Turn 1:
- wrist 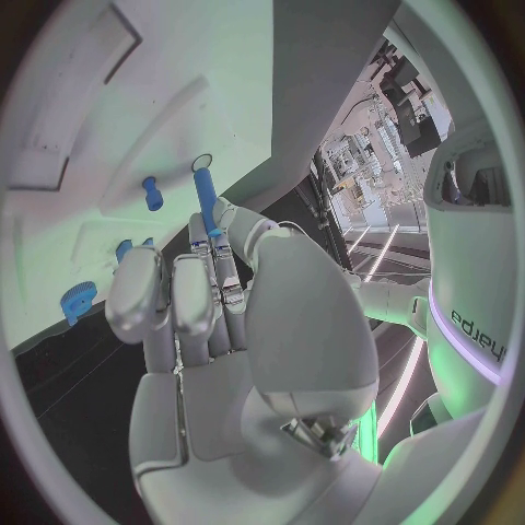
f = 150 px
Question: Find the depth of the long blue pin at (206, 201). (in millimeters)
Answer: 123mm

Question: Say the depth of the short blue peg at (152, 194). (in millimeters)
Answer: 91mm

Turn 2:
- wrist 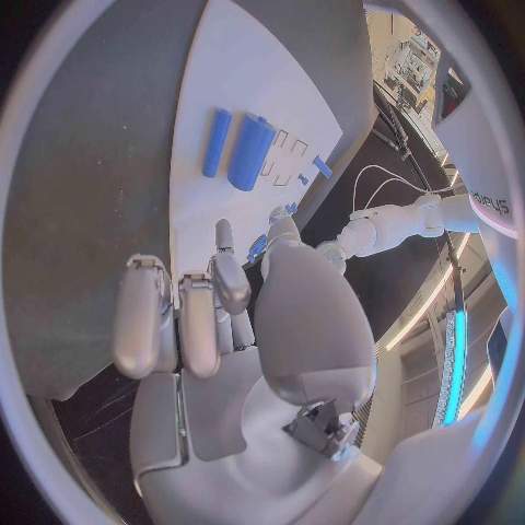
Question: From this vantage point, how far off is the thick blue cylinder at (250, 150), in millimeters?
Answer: 124mm

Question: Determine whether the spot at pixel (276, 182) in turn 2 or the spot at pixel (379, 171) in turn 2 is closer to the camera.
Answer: the spot at pixel (276, 182) in turn 2

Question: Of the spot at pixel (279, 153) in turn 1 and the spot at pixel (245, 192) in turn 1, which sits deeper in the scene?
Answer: the spot at pixel (245, 192) in turn 1

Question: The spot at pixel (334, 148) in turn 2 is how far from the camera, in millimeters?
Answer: 326mm

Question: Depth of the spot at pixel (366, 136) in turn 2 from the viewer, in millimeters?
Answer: 463mm

